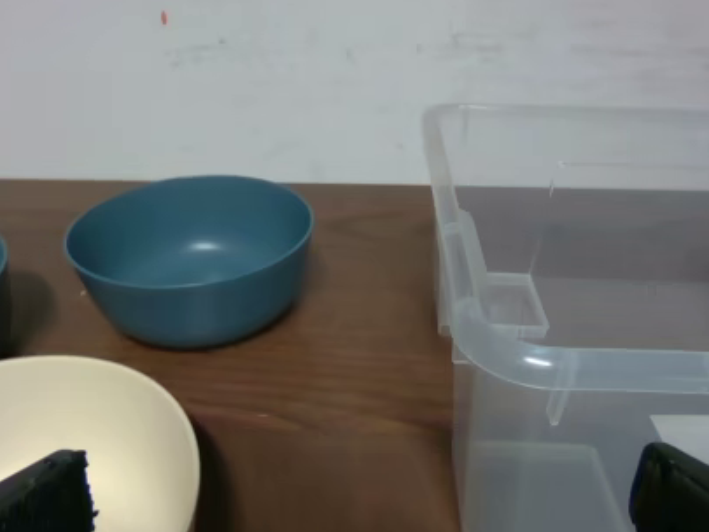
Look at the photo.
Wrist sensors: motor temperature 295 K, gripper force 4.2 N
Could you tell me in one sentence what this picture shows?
A blue bowl, a cream-coloured round dish and a clear plastic bin sit on a brown wood-look surface against a whitish wall, with dark gripper fingers at the lower corners and a bit of another bluish item at the left edge.
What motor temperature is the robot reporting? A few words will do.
295 K
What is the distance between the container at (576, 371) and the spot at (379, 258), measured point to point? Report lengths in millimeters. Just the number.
315
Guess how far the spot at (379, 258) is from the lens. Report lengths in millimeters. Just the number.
478
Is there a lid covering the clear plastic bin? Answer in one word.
No
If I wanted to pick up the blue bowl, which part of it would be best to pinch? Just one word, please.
Rim
